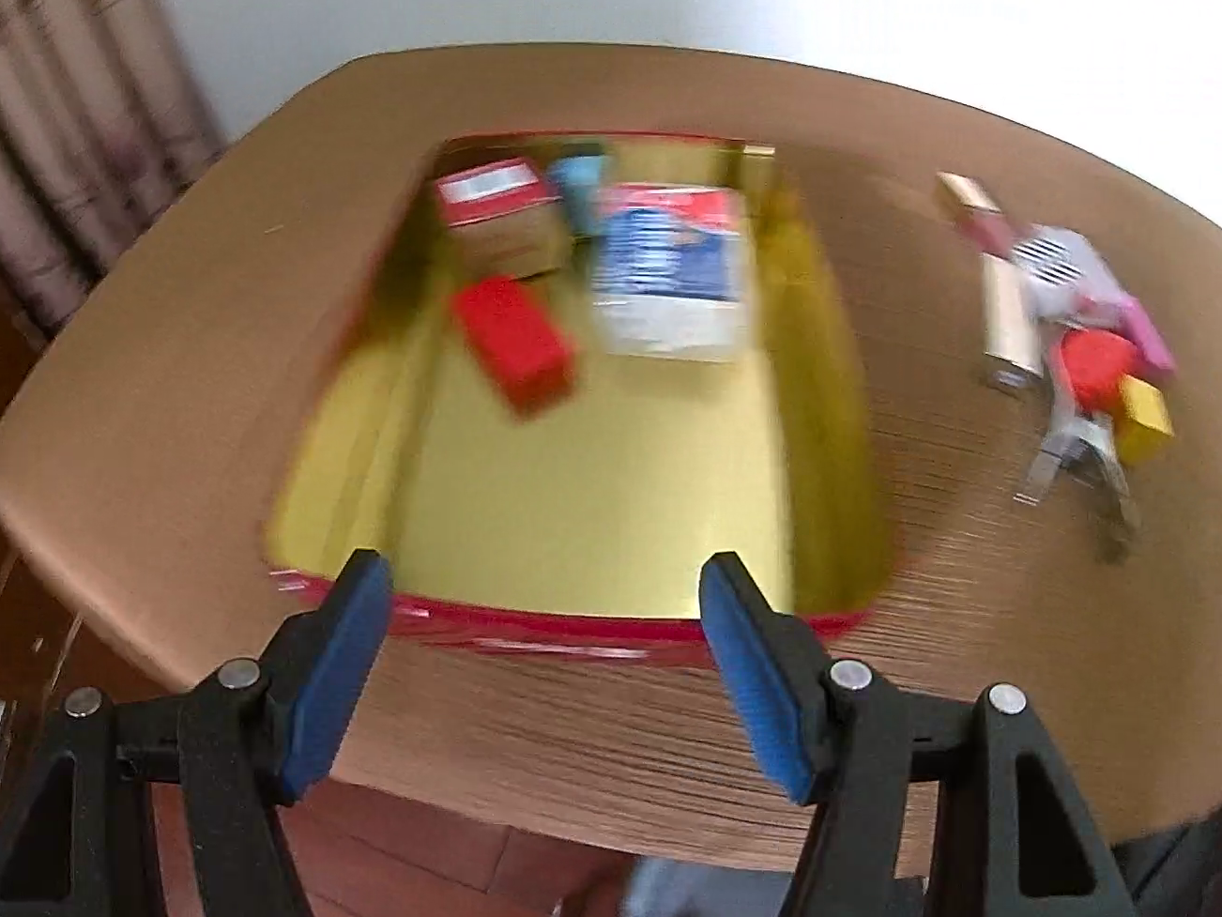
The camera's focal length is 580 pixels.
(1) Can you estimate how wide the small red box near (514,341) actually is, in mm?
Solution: 36 millimetres
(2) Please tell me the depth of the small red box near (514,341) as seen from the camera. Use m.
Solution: 0.25 metres
